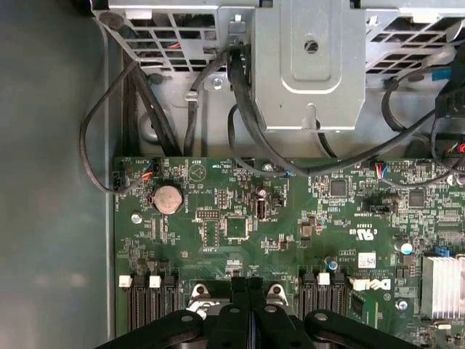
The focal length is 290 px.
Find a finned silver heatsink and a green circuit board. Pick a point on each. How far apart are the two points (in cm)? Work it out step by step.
Finned silver heatsink: pixel (443, 283), depth ≈ 20.2 cm
Green circuit board: pixel (277, 235), depth ≈ 20.9 cm
Offset in the image plane ≈ 12.1 cm
Depth offset = 20.9 - 20.2 = 0.7 cm
Total distance = √(offset in the image plane² + depth offset²) = √(12.1² + 0.7²) = 12.1 cm
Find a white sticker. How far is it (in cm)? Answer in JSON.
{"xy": [367, 258], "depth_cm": 21.0}
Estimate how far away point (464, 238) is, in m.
0.210
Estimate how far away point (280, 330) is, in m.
0.094
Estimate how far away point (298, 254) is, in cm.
21.0
